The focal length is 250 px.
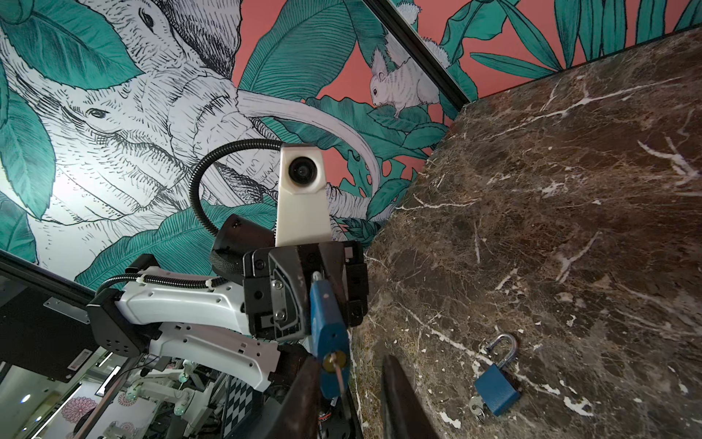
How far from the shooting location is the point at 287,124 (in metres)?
0.665

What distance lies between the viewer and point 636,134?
309 mm

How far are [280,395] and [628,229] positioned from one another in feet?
1.727

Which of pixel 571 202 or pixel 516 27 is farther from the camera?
pixel 516 27

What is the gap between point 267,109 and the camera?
645 millimetres

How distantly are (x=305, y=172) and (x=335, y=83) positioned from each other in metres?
0.585

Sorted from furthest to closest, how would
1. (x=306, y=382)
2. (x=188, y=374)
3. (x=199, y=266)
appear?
(x=188, y=374), (x=199, y=266), (x=306, y=382)

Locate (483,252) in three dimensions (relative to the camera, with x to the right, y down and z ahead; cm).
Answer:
(21.8, 3.8, 39.9)

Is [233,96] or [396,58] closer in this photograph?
[233,96]

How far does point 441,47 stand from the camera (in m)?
0.657

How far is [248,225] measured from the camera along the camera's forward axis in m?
0.275

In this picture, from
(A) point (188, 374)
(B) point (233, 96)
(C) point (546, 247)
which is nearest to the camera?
(C) point (546, 247)

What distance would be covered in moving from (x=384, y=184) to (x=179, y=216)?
1.888 ft

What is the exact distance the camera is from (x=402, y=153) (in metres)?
0.762

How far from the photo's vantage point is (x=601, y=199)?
0.301m

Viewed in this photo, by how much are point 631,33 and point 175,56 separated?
0.870 m

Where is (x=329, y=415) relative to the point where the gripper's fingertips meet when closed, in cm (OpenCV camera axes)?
(-3.4, 28.3, 37.1)

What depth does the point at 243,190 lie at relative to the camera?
0.671 m

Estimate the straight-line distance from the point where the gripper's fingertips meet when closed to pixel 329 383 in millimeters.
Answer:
16

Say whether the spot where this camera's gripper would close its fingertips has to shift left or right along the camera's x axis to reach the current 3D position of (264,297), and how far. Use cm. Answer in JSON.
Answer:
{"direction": "left", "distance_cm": 6.5}

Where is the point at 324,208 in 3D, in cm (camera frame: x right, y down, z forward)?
(-1.9, -1.4, 19.9)

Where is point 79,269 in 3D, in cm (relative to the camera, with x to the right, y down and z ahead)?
(-68.1, 9.9, 62.2)

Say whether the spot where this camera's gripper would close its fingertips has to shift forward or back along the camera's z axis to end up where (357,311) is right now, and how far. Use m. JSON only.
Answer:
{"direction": "forward", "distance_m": 0.113}

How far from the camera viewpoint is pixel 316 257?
0.180 meters

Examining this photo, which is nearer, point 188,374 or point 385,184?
point 385,184

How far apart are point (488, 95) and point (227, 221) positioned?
2.435 feet

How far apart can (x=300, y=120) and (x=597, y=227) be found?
2.072 feet
